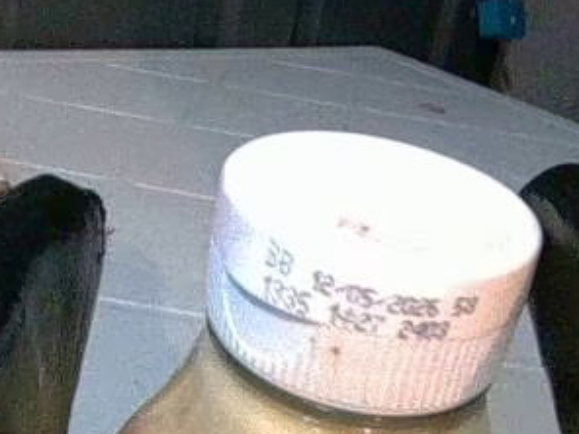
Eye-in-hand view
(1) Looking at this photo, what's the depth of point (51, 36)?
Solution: Roughly 24.5 in from the viewpoint.
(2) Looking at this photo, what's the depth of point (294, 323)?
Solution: Roughly 2.9 in from the viewpoint.
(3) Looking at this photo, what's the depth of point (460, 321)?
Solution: Roughly 2.9 in from the viewpoint.
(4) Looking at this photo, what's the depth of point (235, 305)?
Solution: Roughly 3.1 in from the viewpoint.
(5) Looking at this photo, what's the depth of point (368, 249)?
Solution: Roughly 2.9 in from the viewpoint.
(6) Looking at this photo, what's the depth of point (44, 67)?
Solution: Roughly 22.8 in from the viewpoint.
